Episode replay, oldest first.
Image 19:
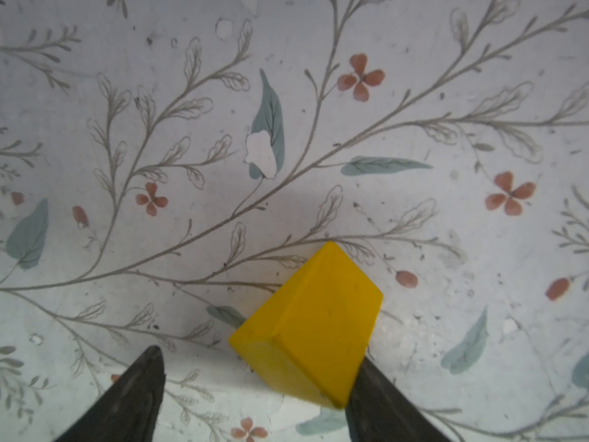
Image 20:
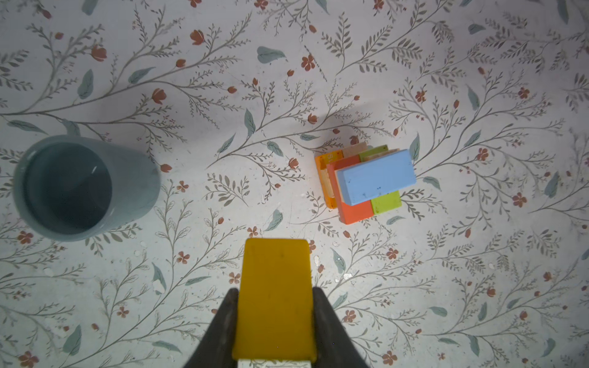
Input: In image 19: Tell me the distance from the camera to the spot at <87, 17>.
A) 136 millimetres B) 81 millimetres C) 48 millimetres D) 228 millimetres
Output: B
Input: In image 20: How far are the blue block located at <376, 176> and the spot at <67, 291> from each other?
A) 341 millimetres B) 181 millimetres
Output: A
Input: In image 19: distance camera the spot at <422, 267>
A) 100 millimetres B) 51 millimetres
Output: A
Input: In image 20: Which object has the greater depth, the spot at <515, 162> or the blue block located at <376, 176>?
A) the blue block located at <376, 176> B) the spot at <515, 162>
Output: B
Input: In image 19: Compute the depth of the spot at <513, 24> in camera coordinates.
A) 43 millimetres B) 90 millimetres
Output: B
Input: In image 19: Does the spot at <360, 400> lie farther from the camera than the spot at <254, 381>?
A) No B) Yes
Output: A
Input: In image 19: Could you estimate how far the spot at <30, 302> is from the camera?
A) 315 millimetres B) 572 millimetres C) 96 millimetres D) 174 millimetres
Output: C
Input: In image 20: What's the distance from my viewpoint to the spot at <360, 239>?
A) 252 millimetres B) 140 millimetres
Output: A
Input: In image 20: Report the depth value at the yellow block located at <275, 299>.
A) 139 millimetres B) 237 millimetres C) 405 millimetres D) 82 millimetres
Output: D
